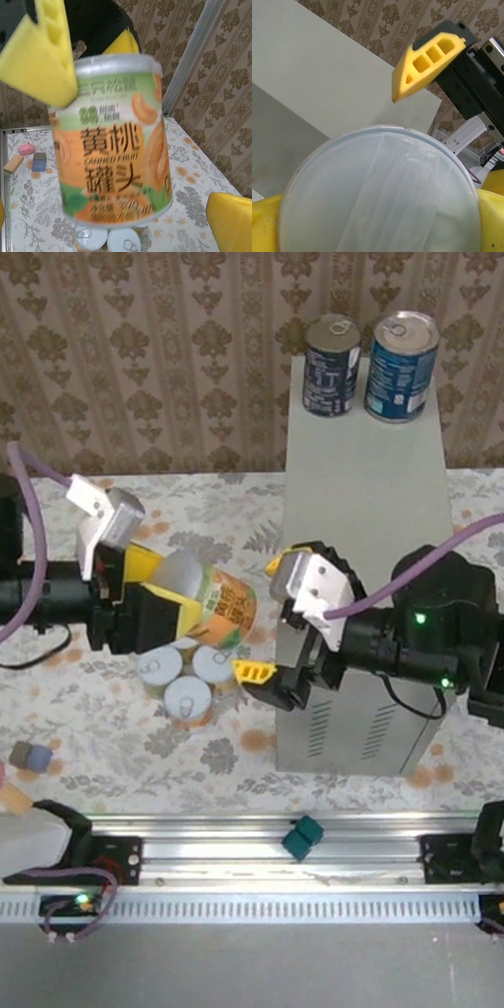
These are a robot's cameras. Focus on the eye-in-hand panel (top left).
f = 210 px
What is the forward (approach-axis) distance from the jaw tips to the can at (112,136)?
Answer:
1.9 centimeters
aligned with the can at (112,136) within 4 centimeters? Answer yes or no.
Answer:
yes
